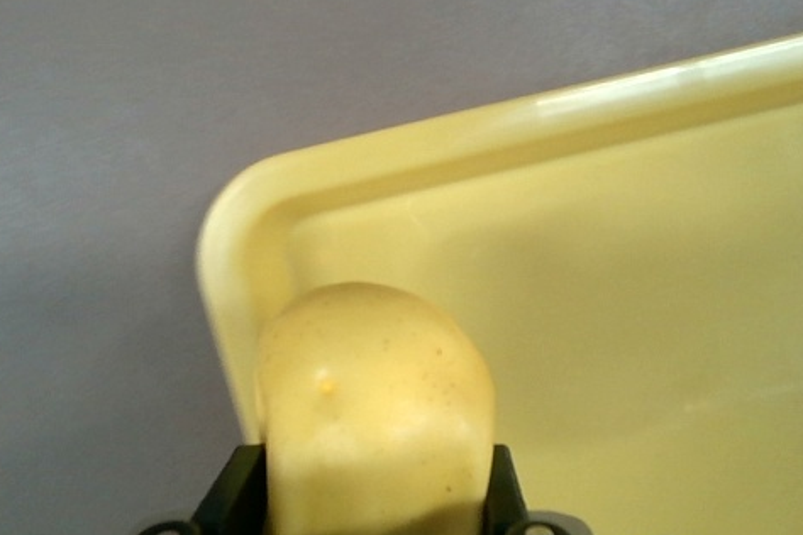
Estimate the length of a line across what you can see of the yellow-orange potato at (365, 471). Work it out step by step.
Real size ≈ 4.4 cm
Opposite edges: (268, 469), (488, 475)
Size in pixels = √((488 − 268)² + (475 − 469)²) = 220 px
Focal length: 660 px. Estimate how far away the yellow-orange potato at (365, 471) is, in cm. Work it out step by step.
Distance = focal length × real size ÷ size in pixels = 660 × 4.4 ÷ 220 = 13.2 cm
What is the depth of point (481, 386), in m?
0.14
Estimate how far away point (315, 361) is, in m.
0.13
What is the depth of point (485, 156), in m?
0.24
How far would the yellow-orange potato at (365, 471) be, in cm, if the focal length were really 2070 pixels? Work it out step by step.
Distance = focal length × real size ÷ size in pixels = 2070 × 4.4 ÷ 220 = 41.4 cm
